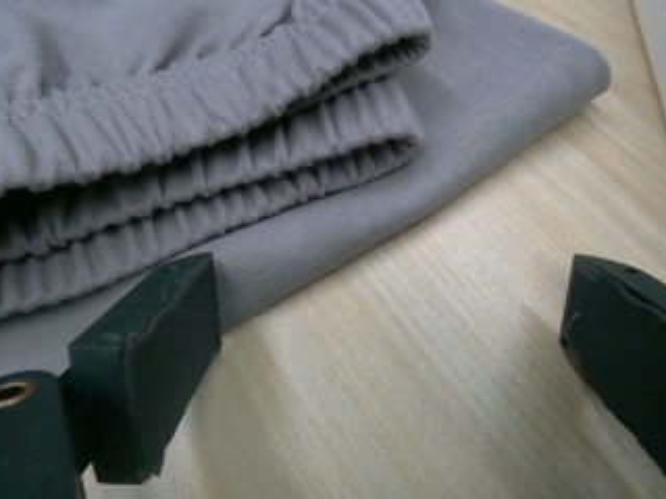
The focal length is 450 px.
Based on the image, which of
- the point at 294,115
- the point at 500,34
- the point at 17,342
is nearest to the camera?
the point at 17,342

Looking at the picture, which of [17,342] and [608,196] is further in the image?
[608,196]

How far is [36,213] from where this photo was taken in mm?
97

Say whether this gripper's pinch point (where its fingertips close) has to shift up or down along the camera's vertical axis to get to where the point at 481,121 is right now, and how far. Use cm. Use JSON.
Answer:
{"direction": "up", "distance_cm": 4.3}

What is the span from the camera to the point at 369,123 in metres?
0.109

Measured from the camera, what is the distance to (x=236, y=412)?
97 millimetres

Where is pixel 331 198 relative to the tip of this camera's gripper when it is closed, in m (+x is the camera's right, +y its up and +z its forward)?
(-0.013, 0.021, 0.002)

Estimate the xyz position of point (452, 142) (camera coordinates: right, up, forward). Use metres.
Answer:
(0.032, 0.029, 0.121)

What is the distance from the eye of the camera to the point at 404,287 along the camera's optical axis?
11.0cm

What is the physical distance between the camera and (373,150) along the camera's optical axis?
11.6cm

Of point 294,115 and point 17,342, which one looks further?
point 294,115

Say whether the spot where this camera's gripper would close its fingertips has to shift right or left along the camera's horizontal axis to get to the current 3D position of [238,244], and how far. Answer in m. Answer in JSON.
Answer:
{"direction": "left", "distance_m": 0.035}

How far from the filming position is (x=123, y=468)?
6.3 cm

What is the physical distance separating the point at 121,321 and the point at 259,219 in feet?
0.168

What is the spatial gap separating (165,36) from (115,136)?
4.2 cm

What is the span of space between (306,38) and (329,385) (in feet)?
0.271

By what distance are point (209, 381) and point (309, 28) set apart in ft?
0.289

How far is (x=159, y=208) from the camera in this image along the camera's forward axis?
106mm

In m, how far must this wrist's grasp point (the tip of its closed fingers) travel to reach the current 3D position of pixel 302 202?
0.029

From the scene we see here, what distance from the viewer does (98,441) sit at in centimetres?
6.2

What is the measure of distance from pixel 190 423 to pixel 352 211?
2.37 inches

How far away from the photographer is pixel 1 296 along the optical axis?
0.095 metres

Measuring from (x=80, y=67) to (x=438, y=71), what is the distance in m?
0.097

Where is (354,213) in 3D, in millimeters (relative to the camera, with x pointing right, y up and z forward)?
(6, 9, 112)

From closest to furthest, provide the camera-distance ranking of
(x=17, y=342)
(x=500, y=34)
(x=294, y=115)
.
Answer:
1. (x=17, y=342)
2. (x=294, y=115)
3. (x=500, y=34)

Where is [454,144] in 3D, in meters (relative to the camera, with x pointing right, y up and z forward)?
(0.033, 0.028, 0.120)
